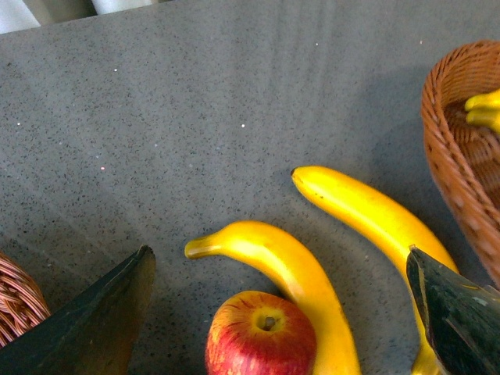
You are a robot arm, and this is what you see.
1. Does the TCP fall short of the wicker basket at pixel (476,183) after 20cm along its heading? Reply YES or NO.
NO
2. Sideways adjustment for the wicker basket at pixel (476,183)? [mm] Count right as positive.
+163
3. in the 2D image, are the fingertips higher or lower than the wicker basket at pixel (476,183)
lower
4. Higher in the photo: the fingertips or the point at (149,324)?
the fingertips
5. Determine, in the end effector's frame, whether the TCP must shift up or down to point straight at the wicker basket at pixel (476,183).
down
